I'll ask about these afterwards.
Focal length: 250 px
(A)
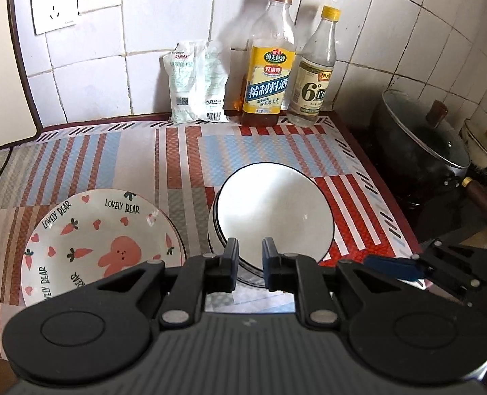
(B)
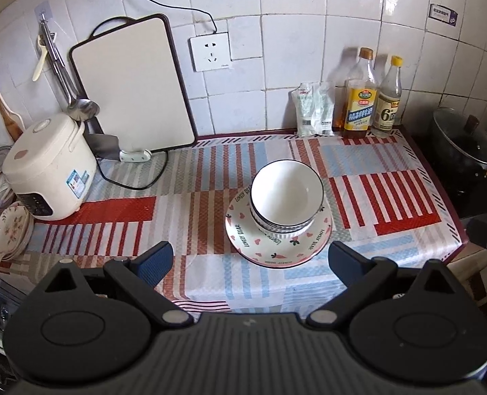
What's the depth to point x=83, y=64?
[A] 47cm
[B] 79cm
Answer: [A] 47cm
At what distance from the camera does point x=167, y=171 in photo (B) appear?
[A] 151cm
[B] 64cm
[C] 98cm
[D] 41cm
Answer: [B] 64cm
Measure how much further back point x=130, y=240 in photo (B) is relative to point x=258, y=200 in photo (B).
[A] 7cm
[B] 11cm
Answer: [B] 11cm
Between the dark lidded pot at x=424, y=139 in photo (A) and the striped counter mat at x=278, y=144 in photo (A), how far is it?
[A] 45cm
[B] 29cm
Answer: [B] 29cm
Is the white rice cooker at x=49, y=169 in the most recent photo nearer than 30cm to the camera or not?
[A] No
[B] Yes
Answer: [A] No
